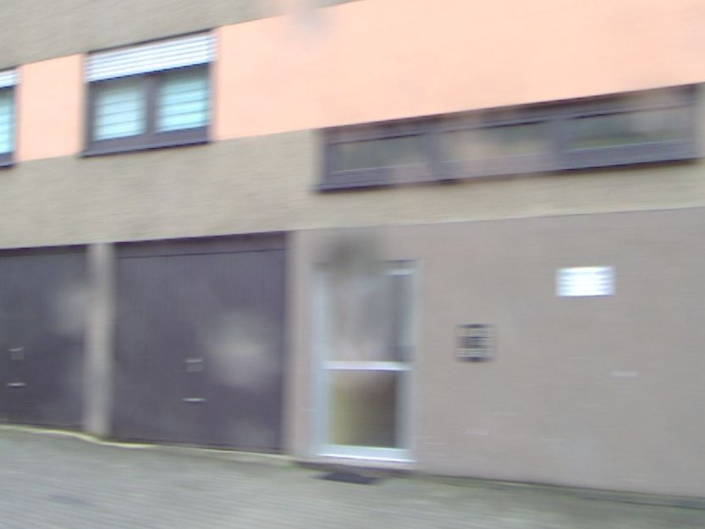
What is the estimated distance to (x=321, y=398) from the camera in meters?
8.73

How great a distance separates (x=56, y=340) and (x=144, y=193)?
2.15 meters

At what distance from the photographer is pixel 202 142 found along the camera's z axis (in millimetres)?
9656

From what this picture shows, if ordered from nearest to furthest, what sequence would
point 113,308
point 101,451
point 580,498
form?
point 580,498, point 101,451, point 113,308

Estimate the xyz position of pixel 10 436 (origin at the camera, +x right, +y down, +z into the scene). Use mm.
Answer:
(-4142, 1979, 9641)

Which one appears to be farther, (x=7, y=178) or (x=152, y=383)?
(x=7, y=178)

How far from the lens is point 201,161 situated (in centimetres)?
961

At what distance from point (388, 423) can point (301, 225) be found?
314cm

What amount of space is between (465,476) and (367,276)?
2.19 meters

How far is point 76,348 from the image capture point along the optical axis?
10.1m

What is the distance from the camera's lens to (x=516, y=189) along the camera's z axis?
26.9ft

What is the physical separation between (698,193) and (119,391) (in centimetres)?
644

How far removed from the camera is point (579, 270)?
310 inches

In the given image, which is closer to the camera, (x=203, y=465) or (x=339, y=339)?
(x=203, y=465)

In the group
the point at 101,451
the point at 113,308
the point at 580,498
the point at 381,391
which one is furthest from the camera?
the point at 381,391

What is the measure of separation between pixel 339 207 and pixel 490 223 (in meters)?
1.60

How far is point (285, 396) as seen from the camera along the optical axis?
8.89 m

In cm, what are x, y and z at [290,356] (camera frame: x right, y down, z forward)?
(-68, 95, 888)

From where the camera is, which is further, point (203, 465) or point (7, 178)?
point (7, 178)

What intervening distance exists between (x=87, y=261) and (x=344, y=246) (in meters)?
3.49

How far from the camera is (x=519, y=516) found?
22.6ft

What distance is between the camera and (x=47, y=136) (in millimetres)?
10486

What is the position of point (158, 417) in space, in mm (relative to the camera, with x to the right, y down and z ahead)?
(-2268, 1710, 9478)
